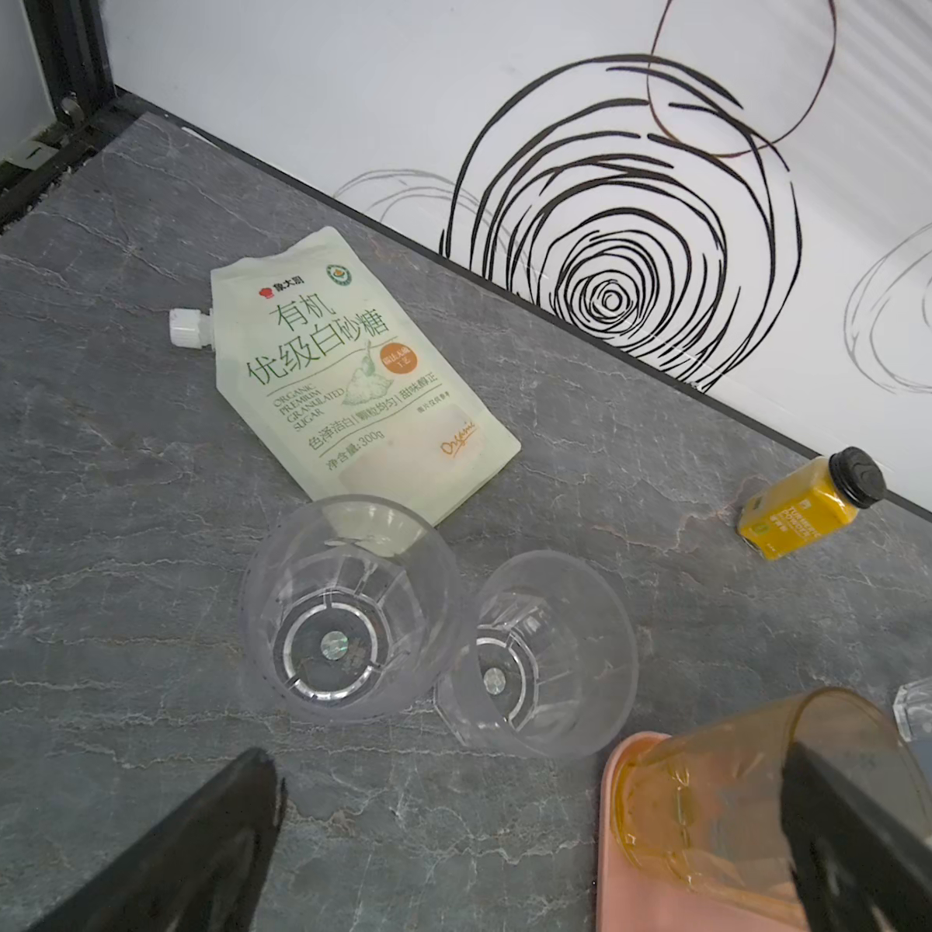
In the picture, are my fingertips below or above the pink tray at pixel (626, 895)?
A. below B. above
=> B.
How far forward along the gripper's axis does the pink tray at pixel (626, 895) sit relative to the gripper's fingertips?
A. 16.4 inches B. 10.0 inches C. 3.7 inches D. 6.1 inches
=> C.
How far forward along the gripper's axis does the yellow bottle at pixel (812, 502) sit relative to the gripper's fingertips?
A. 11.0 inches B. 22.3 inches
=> A.
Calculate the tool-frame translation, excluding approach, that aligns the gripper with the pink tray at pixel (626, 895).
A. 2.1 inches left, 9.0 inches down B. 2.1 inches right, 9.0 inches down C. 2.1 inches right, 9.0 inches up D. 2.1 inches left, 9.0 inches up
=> B.
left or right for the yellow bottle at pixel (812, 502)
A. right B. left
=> A.
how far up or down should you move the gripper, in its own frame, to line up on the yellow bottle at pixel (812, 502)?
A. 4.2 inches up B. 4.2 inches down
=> B.
